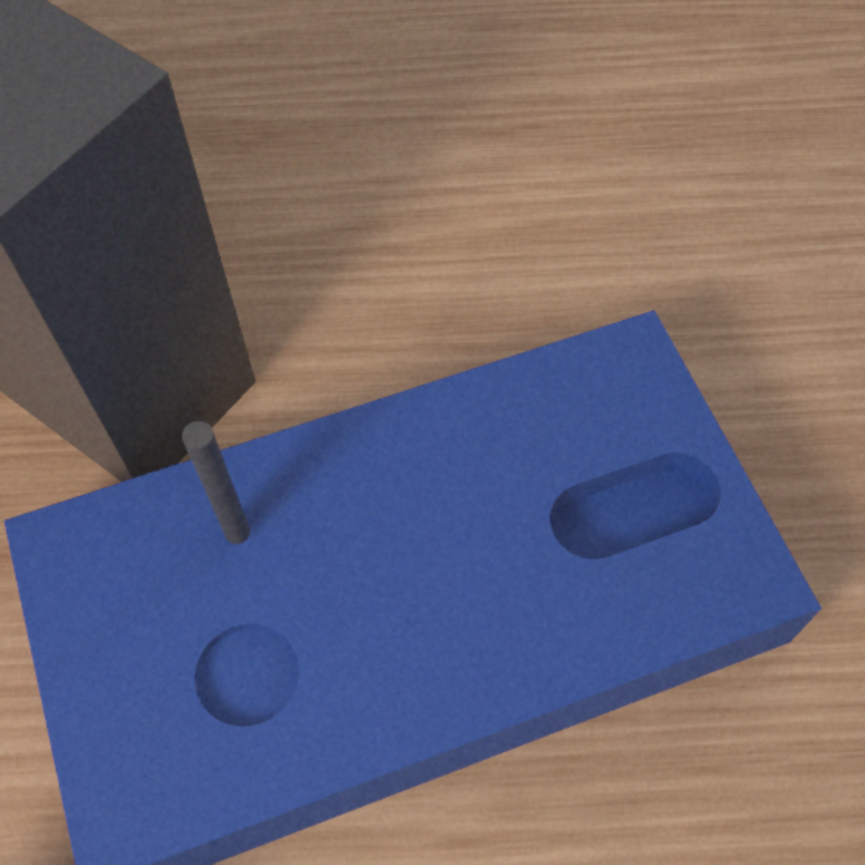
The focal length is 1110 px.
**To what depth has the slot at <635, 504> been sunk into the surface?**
1.0 cm.

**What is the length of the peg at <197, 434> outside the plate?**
5.3 cm.

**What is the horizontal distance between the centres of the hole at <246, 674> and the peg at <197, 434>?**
3.7 cm.

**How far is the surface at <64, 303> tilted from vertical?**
0 degrees.

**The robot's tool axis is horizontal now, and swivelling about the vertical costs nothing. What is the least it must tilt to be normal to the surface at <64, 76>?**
90 degrees.

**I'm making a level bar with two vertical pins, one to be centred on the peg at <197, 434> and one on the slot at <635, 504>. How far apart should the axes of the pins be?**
10.2 cm.

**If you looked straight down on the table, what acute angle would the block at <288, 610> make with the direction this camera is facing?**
70 degrees.

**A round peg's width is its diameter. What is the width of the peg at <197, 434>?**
0.7 cm.

